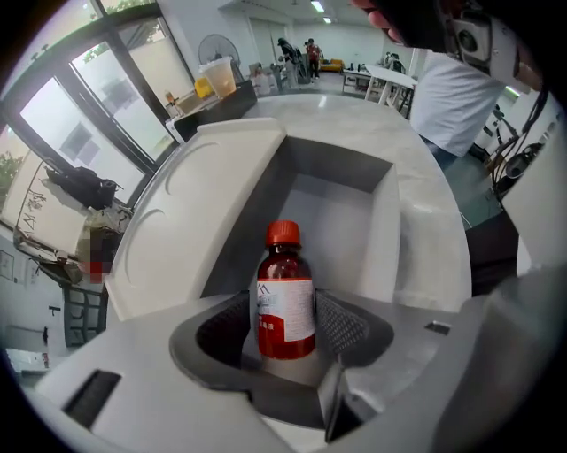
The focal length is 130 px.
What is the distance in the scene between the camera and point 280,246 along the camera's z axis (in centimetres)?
11.0

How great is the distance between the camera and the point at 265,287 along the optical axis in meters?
0.106

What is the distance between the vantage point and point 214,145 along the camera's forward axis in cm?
13.3

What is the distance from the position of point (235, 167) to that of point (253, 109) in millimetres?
391

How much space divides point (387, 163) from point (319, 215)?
0.307 ft

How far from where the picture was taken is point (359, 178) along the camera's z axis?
0.465ft

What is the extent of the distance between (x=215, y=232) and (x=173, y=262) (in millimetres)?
45

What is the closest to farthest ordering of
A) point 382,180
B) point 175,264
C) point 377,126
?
1. point 175,264
2. point 382,180
3. point 377,126

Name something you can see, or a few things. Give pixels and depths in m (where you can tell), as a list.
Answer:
- box (383, 231)
- small brown glass bottle (285, 302)
- flat cream lid (209, 199): 0.101 m

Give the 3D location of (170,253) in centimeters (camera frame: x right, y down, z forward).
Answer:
(-8.9, 2.3, 8.8)

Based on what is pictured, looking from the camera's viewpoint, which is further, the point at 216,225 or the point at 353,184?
the point at 353,184

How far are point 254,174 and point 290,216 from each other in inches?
2.72

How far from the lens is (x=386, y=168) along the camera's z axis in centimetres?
11.3

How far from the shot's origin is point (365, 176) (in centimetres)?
13.6

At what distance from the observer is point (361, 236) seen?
0.137 meters

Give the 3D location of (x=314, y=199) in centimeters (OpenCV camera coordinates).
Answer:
(4.1, -3.2, 16.1)

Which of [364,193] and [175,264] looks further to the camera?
[364,193]

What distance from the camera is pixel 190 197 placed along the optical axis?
0.105 meters
